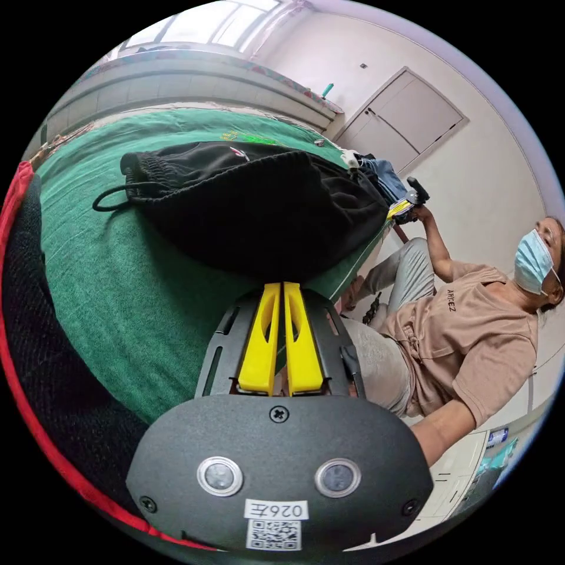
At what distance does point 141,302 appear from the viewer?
0.474 ft

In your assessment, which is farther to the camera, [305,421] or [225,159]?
[225,159]

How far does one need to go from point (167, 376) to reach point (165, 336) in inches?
1.67

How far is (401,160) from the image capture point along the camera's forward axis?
5.534 feet

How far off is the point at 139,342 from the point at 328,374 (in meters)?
0.186

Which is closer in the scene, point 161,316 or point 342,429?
point 342,429

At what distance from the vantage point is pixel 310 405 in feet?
0.158

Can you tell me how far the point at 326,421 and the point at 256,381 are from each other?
33 mm

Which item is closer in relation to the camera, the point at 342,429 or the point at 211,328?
the point at 342,429

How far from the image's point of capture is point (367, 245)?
45.2 centimetres

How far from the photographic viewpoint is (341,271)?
0.335 metres

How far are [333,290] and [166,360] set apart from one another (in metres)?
0.281

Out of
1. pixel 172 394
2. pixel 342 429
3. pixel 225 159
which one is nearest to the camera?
pixel 342 429

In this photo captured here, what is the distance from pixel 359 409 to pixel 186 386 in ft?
0.551

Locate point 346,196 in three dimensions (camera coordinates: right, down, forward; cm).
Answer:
(18.8, -27.3, 43.5)

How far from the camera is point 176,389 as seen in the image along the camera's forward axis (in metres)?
0.130

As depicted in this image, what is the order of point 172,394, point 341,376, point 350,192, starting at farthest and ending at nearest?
point 350,192 → point 172,394 → point 341,376

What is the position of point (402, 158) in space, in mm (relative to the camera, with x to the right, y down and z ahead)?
(1785, -1957, 1653)

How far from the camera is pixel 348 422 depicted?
4.2 cm

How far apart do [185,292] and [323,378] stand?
171 mm

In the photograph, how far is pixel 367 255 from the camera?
440mm

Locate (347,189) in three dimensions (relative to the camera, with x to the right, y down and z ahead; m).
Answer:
(0.220, -0.342, 0.496)

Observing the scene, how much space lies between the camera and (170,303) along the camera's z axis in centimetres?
16.1
